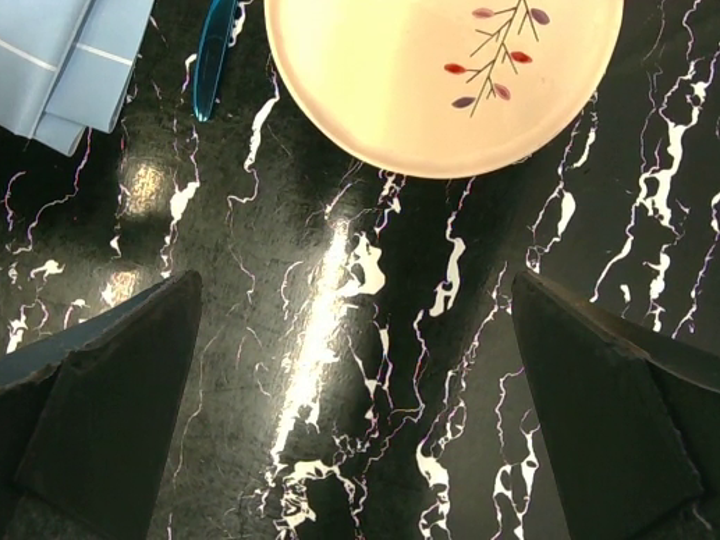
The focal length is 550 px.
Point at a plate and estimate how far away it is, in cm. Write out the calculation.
Location: (443, 4)
Endpoints: (268, 25), (619, 25)
Size in the image = 619 - 268 = 351 px
Physical size ≈ 20.7 cm
Distance from the camera = focal length * physical size / size in the image = 550 * 20.7 / 351 = 32.4 cm
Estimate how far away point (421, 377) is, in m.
0.352
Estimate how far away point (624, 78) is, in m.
0.333
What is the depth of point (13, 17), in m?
0.329
